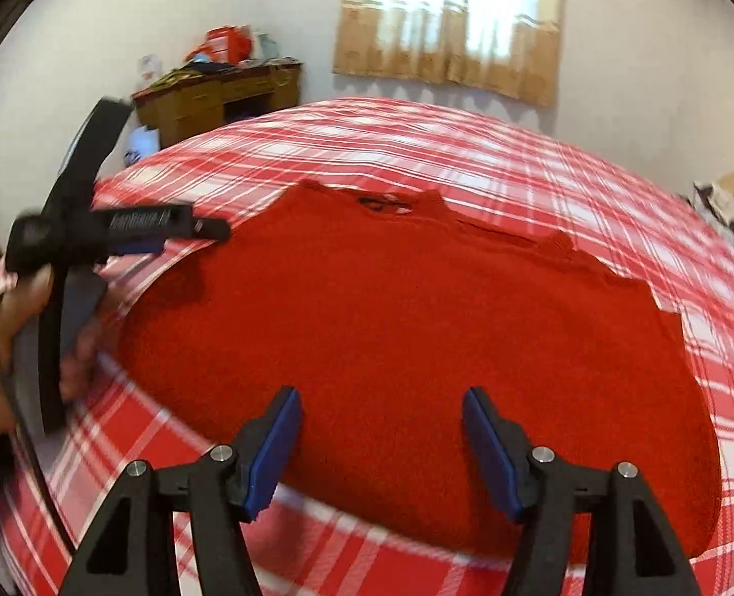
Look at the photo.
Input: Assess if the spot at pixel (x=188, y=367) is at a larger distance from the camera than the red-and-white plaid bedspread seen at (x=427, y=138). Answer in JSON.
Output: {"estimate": false}
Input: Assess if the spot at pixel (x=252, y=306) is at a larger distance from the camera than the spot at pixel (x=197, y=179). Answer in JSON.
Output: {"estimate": false}
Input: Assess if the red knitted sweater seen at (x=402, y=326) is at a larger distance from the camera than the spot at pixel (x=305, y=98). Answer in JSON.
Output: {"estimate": false}
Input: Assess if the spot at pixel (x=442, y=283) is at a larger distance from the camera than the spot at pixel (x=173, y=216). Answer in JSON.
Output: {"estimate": true}
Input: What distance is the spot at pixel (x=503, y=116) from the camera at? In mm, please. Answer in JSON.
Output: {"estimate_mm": 1587}
